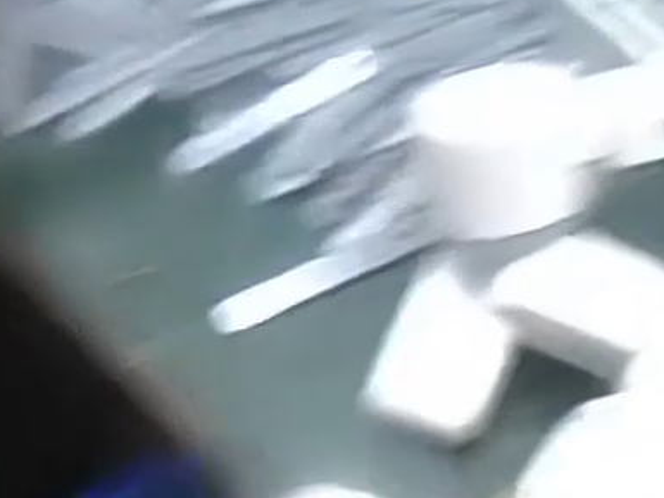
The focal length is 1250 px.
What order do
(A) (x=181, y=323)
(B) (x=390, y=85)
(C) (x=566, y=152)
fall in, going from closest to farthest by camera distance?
(C) (x=566, y=152) < (A) (x=181, y=323) < (B) (x=390, y=85)

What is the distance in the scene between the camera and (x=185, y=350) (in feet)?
1.66

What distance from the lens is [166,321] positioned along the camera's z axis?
50.5 centimetres

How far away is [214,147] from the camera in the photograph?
538 mm

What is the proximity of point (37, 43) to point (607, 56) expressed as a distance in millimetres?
250

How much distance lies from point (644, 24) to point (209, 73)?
19.0cm

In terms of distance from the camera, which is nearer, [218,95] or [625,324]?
[625,324]

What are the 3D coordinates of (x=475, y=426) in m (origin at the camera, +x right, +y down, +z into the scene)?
(0.053, 0.065, 0.457)

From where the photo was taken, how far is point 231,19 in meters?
0.58

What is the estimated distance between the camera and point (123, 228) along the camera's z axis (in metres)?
0.51

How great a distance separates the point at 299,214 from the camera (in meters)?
0.54

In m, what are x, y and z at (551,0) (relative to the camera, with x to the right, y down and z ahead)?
(0.096, -0.108, 0.554)

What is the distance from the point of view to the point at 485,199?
463 millimetres

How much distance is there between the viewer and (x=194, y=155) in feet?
1.76

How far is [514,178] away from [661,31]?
0.12m

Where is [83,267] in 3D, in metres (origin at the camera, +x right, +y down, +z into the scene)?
(-0.098, 0.008, 0.502)

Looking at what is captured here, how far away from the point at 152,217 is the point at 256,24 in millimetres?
114

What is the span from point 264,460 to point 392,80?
177mm

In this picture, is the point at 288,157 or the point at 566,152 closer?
the point at 566,152

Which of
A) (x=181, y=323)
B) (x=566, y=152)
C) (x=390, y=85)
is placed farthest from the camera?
(x=390, y=85)

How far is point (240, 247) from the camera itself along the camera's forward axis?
1.720 ft

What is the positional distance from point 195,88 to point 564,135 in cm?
18.2
